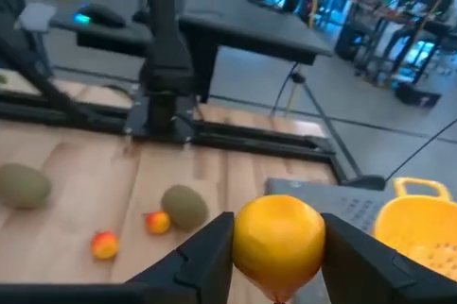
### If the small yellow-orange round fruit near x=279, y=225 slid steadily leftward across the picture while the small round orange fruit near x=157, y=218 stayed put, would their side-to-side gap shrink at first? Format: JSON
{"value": "yes"}

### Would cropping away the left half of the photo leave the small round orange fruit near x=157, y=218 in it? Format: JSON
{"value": "no"}

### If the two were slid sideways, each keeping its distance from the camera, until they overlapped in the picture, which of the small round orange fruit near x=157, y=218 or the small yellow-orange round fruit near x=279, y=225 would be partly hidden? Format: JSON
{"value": "the small round orange fruit"}

